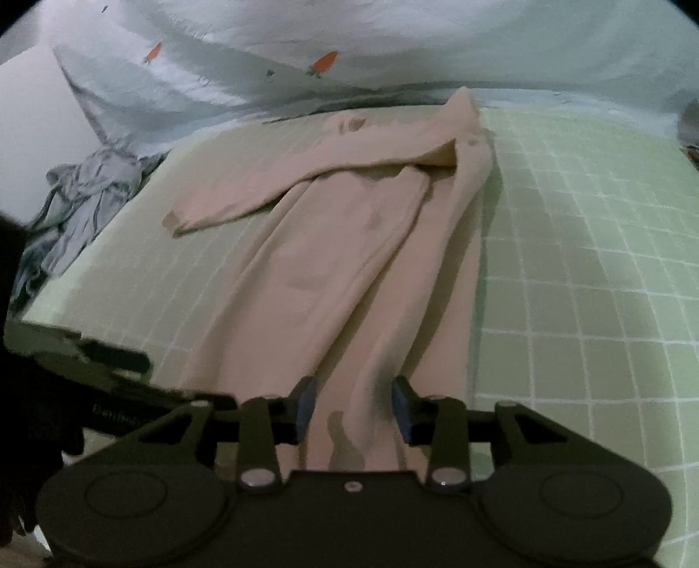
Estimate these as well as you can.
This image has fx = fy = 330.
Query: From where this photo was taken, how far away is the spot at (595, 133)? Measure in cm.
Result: About 37.1 cm from the camera.
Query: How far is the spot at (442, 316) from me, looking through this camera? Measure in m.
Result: Looks like 0.207 m.
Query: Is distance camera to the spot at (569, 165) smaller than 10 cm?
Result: no
